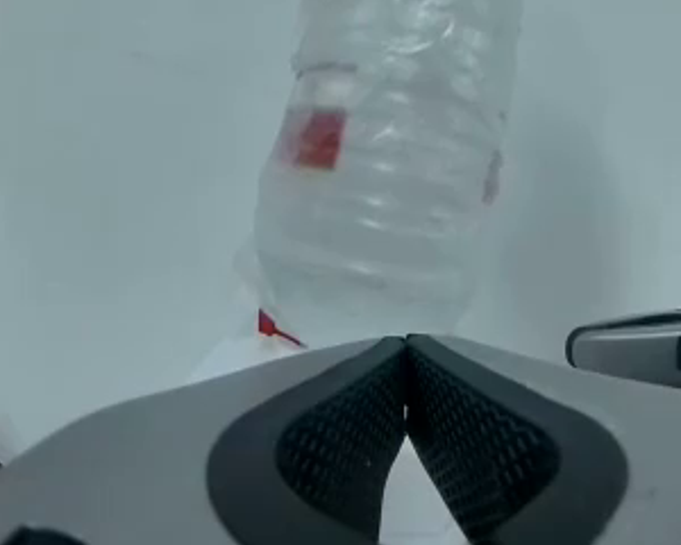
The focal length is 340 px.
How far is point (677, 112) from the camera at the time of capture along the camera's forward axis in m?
0.44

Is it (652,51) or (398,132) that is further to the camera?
(652,51)

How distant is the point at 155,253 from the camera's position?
597 mm

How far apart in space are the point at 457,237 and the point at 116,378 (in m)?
0.70

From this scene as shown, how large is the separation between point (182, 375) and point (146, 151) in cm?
40.5

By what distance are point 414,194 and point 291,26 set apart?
0.43 m

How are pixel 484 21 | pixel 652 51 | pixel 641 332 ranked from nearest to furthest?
pixel 641 332, pixel 484 21, pixel 652 51

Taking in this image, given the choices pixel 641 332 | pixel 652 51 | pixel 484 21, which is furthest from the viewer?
pixel 652 51

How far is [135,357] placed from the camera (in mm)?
652

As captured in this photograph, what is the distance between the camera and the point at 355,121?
0.892 feet

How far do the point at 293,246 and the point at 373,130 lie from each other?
127 millimetres

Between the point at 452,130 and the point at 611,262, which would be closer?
the point at 452,130

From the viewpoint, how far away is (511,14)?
0.858 ft

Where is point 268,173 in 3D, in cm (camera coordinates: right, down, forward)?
(-7.2, -9.3, 32.7)

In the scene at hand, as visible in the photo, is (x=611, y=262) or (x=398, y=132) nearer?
(x=398, y=132)

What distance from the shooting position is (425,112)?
247 mm

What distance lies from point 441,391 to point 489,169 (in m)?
0.28

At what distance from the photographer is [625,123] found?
462 mm

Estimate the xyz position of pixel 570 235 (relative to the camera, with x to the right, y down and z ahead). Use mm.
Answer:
(403, -45, 525)

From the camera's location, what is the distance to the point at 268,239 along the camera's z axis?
1.096 ft

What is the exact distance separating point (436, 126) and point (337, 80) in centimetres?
10.0

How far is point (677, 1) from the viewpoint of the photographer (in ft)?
1.20

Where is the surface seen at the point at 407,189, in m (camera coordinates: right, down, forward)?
(0.054, -0.067, 0.272)
